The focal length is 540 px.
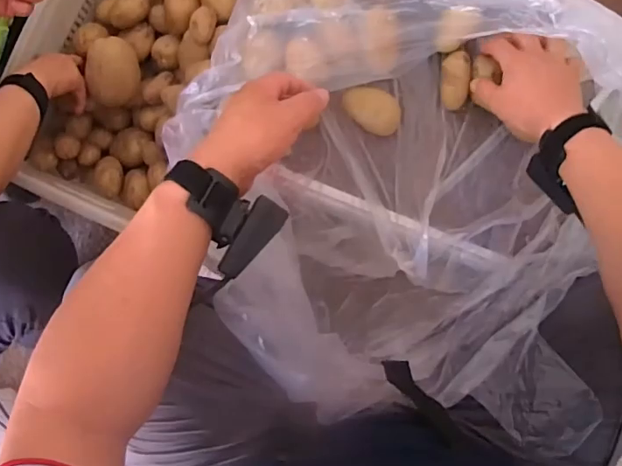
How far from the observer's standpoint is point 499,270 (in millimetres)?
601

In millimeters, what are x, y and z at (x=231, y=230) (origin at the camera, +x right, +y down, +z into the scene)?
(-61, -1, 411)

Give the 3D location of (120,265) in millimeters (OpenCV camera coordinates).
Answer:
(-133, 25, 360)

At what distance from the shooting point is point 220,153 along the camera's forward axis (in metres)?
0.394

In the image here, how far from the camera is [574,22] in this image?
42.1cm

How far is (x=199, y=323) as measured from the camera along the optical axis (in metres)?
0.473

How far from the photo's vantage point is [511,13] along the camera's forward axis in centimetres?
48.0

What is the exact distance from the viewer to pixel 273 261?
0.569m

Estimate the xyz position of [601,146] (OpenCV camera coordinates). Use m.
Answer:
(0.252, -0.069, 0.415)

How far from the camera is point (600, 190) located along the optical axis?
408 mm

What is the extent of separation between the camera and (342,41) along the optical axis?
0.561m

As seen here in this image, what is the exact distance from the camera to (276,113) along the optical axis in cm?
42.4
